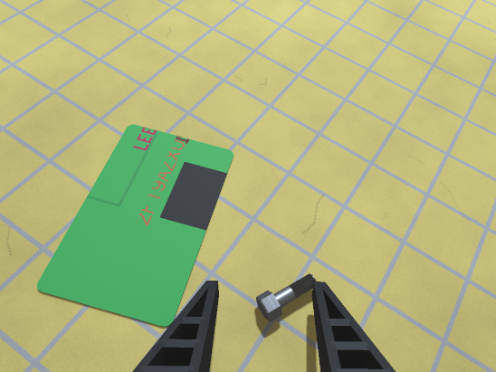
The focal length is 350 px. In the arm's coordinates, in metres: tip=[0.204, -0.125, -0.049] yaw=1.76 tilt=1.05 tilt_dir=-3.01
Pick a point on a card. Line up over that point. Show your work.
Card: pixel (140, 226)
Where the gripper would land, going straight down: (263, 293)
Offset right in the picture ≈ -0.052 m
Offset up in the picture ≈ 0.025 m
Picture right, in the arm's axes = (cos(yaw), sin(yaw)) = (cos(1.76), sin(1.76)) = (-0.188, 0.982)
Picture up, in the arm's axes = (-sin(yaw), cos(yaw)) = (-0.982, -0.188)
Move = offset right × picture right + offset up × picture up = -0.052 × (-0.188, 0.982) + 0.025 × (-0.982, -0.188) = (-0.015, -0.056) m
New position = tip + move = (0.204, -0.125) + (-0.015, -0.056) = (0.189, -0.181) m
Distance to move = √((-0.015)² + (-0.056)²) = 0.058 m
Lined up before moving (within 0.02 m)? 0.058 ≥ 0.02, so no
